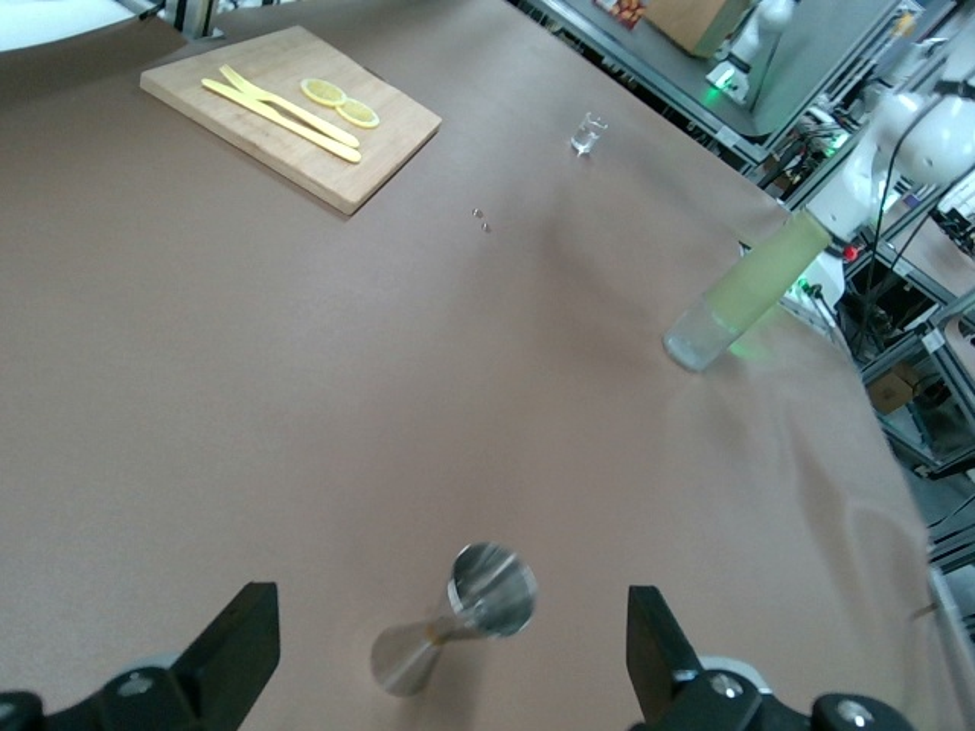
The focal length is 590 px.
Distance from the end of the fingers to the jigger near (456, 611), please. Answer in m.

0.129 m

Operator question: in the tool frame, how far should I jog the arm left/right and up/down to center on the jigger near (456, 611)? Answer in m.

left: 0.008 m / down: 0.062 m

